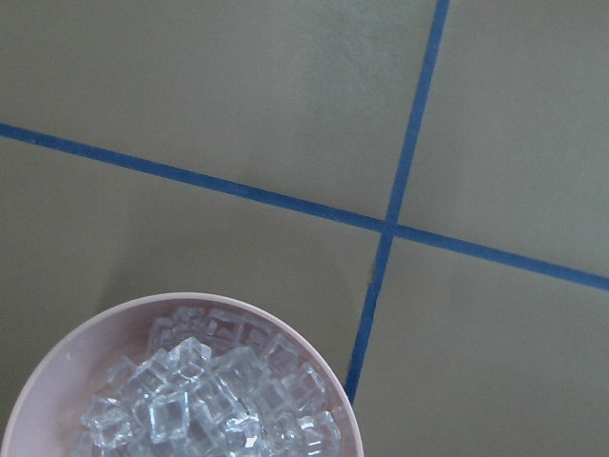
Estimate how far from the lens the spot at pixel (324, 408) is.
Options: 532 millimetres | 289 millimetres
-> 289 millimetres
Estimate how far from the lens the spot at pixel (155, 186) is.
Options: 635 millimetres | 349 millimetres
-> 349 millimetres
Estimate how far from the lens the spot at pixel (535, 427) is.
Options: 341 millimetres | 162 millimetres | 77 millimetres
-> 341 millimetres
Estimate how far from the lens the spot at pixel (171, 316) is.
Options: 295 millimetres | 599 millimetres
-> 295 millimetres
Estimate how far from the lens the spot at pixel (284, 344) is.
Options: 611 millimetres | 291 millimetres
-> 291 millimetres
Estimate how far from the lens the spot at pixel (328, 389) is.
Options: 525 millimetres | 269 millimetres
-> 269 millimetres
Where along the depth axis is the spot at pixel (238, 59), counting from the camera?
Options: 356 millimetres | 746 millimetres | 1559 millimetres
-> 356 millimetres
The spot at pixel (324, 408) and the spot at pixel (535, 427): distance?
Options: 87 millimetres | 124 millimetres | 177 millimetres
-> 177 millimetres
